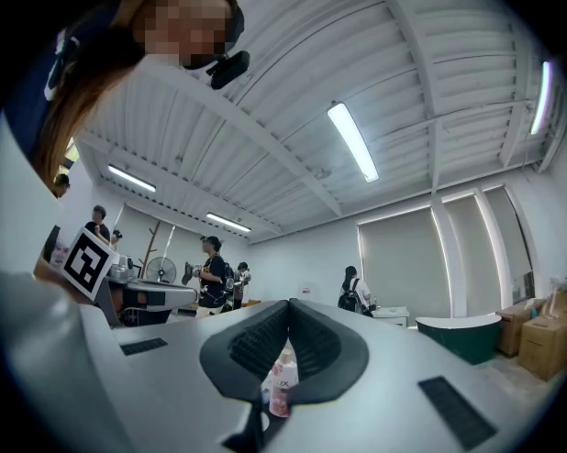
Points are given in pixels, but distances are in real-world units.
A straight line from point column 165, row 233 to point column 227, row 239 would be 2.4 metres long.
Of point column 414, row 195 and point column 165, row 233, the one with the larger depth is point column 165, row 233.
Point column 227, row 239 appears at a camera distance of 5.5 metres.
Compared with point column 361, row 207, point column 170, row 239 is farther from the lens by 1.3 metres.
